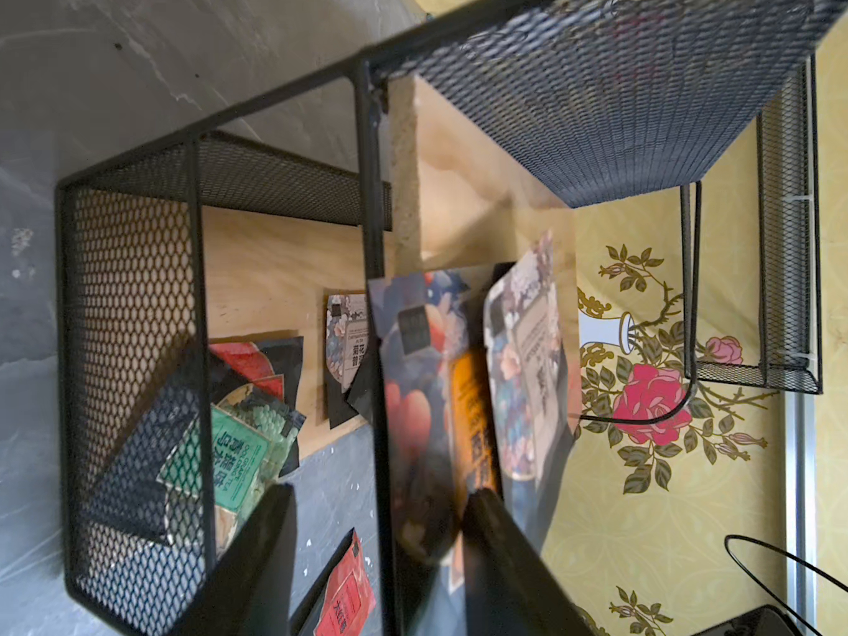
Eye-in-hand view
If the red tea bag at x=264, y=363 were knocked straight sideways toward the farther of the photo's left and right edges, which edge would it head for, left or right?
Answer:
right
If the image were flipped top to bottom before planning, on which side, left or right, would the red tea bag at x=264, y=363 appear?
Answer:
left
